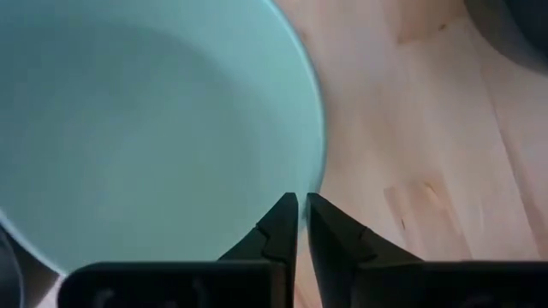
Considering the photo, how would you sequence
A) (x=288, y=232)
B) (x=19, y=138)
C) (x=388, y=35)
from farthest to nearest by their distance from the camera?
(x=388, y=35)
(x=19, y=138)
(x=288, y=232)

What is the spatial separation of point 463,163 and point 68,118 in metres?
0.25

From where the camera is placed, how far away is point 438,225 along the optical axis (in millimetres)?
212

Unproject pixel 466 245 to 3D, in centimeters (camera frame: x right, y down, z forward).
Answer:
(14.7, 6.9, 21.3)

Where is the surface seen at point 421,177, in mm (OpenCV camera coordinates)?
(108, 15, 205)

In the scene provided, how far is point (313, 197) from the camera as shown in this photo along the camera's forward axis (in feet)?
0.33

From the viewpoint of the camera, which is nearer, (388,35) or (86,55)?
(86,55)

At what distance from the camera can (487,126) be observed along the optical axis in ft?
0.62

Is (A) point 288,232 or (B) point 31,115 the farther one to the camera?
(B) point 31,115

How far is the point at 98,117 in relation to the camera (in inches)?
5.95

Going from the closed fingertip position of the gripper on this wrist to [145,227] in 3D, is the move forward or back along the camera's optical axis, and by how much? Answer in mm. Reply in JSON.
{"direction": "forward", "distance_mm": 40}

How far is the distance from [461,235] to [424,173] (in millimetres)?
59

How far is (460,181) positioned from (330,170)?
95 millimetres

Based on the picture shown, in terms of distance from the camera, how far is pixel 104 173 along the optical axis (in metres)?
0.15

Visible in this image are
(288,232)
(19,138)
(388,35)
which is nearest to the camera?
(288,232)

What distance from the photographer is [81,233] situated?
13.9cm

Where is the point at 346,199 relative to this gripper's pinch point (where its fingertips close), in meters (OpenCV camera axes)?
(0.045, 0.015, 0.108)

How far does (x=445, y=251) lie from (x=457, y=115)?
0.348ft

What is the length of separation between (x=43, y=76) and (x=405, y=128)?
21.7 cm

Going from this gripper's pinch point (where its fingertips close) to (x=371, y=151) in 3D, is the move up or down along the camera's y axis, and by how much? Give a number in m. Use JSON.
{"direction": "up", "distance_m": 0.023}

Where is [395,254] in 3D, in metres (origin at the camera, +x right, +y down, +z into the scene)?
(0.026, 0.021, 0.060)

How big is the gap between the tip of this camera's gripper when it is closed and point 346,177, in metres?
0.11

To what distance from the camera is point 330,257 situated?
71 millimetres

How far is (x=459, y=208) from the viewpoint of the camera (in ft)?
0.68

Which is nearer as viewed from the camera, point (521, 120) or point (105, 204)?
point (105, 204)

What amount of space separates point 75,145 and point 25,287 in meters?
0.12

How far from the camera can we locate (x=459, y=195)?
0.20 m
